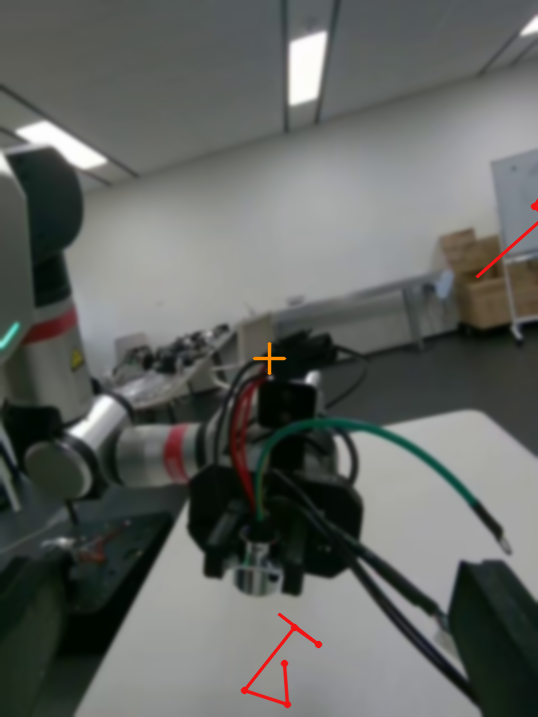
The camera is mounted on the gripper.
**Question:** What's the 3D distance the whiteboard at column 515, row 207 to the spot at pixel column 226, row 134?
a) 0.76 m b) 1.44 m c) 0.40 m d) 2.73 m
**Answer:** d) 2.73 m

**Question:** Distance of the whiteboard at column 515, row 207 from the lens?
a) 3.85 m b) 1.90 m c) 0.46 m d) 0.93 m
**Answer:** a) 3.85 m

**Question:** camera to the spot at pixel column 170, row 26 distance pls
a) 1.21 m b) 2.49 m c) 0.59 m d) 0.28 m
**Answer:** b) 2.49 m

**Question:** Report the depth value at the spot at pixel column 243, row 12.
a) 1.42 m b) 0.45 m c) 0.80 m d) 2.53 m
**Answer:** d) 2.53 m

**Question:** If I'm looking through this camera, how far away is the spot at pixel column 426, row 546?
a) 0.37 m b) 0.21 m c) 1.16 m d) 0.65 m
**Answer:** d) 0.65 m

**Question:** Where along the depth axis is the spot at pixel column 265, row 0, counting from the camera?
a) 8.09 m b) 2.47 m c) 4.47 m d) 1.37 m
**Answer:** b) 2.47 m

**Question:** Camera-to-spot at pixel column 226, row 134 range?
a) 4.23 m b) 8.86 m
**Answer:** a) 4.23 m

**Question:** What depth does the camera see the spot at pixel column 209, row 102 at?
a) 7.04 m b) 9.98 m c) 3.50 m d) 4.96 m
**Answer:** c) 3.50 m

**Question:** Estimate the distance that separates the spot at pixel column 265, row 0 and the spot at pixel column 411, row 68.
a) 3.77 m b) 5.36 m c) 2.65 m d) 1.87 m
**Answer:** d) 1.87 m

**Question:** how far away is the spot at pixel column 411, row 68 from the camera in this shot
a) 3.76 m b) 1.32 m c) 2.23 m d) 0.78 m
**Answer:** a) 3.76 m

